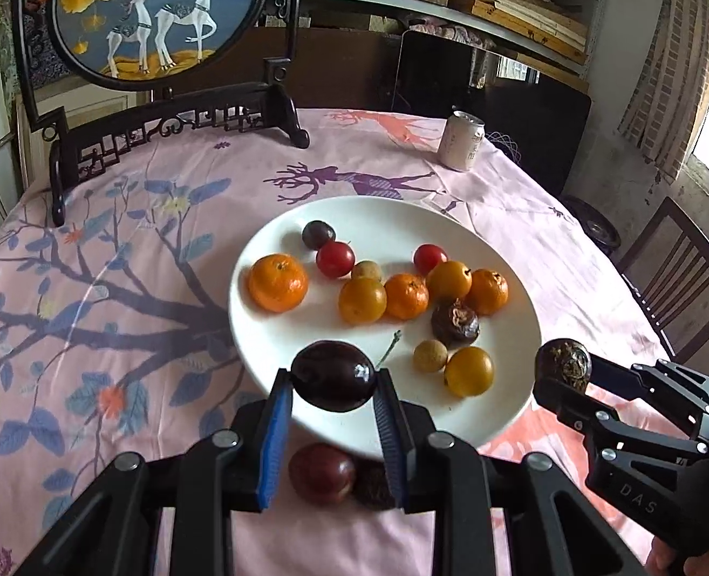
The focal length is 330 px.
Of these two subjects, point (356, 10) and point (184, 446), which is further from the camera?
point (356, 10)

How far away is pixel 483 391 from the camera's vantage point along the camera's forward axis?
214 mm

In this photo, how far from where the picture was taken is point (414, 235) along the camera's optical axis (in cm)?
33.6

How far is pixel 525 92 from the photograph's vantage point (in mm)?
1066

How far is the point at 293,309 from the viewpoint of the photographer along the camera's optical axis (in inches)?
10.02

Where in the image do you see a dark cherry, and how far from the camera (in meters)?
(334, 375), 0.108 meters

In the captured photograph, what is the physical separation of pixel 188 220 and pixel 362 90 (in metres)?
0.982

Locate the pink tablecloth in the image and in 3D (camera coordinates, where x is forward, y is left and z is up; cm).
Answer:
(62, 339), at (19.8, 24.7, -4.4)

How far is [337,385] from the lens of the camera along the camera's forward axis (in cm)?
10.7

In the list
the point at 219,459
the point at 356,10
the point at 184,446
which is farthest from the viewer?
the point at 356,10

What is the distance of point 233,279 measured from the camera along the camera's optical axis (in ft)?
0.747

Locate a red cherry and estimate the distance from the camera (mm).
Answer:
(322, 474), 155 mm

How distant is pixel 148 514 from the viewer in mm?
56

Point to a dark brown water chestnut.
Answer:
[370,485]

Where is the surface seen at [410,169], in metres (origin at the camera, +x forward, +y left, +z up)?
(0.463, -0.084, 0.174)

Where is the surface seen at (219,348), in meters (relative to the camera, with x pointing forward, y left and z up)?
(0.226, 0.098, -0.044)

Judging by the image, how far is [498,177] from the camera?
51.0 cm

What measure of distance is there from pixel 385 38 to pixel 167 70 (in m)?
0.899

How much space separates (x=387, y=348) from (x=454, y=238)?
14.8cm

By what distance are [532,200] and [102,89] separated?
4.269 feet

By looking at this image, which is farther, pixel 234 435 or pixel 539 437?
pixel 539 437

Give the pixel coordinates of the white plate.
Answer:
(278,339)
